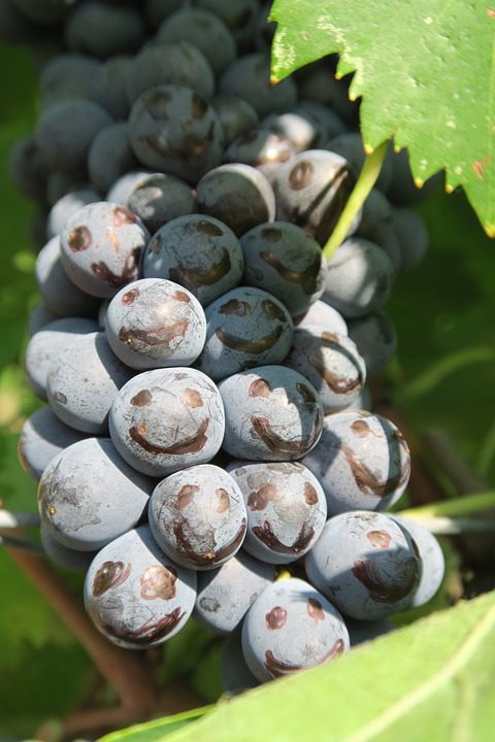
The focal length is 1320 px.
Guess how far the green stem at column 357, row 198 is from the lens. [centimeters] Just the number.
25.7

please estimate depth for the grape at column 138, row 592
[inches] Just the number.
9.2

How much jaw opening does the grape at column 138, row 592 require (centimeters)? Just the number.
2.0

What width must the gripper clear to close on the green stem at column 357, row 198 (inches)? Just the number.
0.1

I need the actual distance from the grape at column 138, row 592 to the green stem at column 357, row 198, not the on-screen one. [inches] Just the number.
3.4

